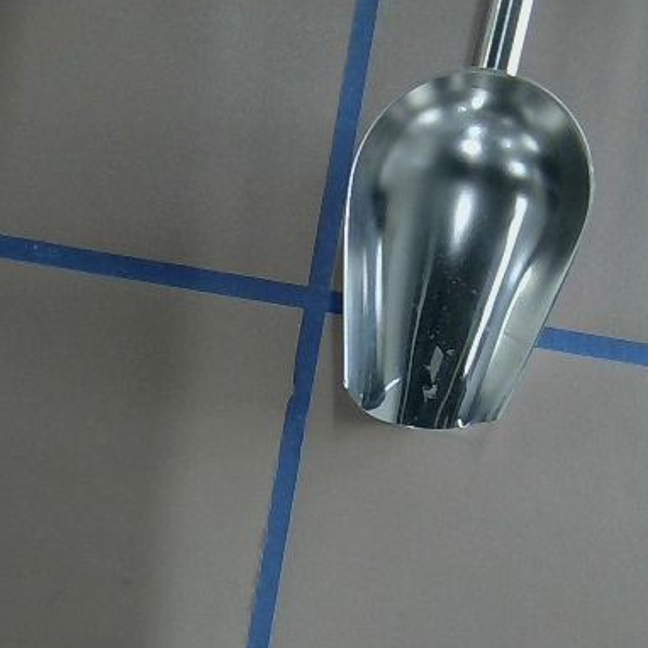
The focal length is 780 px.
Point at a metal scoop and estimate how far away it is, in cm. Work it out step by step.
Location: (465, 255)
Endpoints: (350, 184), (582, 226)
Size in pixels = √((582 - 350)² + (226 - 184)²) = 236 px
Real size ≈ 9.4 cm
Distance = focal length × real size / size in pixels = 780 × 9.4 / 236 = 31.1 cm
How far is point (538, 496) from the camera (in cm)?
35.4
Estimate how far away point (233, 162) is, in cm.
34.7
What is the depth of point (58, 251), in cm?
34.6
